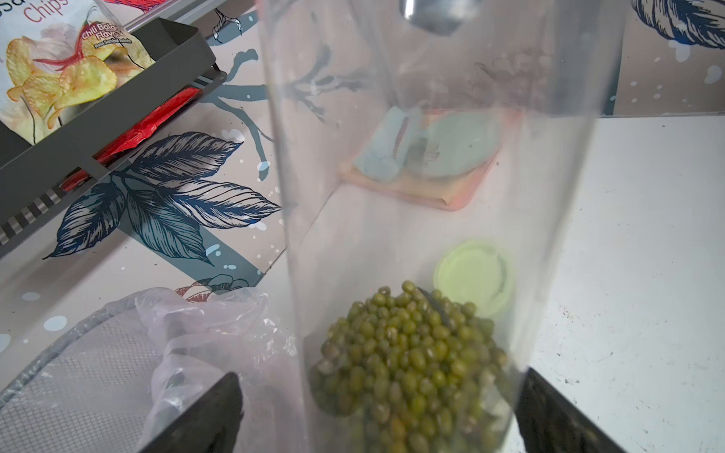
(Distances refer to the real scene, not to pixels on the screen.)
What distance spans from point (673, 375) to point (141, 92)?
0.620m

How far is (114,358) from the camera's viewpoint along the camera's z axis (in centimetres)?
24.8

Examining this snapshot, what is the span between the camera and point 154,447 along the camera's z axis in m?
0.067

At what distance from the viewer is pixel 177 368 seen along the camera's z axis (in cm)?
14.9

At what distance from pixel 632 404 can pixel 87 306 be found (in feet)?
2.422

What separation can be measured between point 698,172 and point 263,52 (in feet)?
2.395

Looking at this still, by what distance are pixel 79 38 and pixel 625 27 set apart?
756 millimetres

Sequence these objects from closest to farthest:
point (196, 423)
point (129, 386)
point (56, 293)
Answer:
1. point (196, 423)
2. point (129, 386)
3. point (56, 293)

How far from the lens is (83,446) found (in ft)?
0.828

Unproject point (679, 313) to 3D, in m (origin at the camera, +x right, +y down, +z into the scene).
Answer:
(0.327, 0.084, 0.271)

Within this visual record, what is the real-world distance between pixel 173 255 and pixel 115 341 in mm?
340

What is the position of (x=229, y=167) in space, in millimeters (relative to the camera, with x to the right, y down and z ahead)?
(-270, -113, 580)

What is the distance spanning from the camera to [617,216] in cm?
35.5

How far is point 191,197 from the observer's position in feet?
1.786

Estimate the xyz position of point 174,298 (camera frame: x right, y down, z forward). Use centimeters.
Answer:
(-12.8, 4.6, 19.5)

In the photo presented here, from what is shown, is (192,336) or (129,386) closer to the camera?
(192,336)

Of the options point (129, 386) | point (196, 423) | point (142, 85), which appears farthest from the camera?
point (142, 85)

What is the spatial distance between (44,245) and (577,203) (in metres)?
0.784

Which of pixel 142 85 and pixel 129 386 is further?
pixel 142 85

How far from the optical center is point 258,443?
17.4 centimetres

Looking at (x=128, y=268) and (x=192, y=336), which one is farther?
(x=128, y=268)

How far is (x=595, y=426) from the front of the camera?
67 mm

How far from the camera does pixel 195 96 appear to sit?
0.381 m
